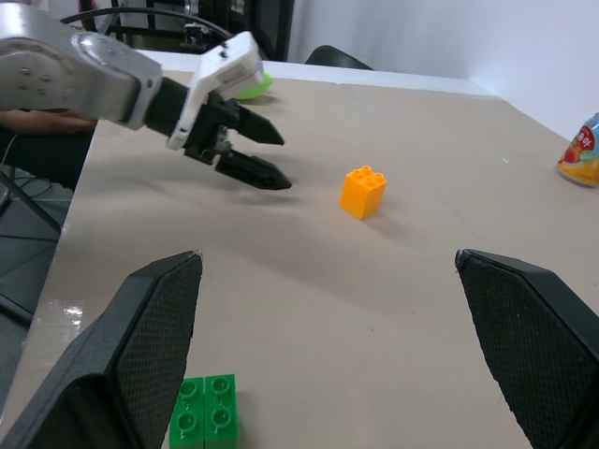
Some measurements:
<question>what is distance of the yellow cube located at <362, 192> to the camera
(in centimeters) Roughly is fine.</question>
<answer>Depth: 35 centimeters.</answer>
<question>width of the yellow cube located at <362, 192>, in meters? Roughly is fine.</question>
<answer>About 0.04 meters.</answer>
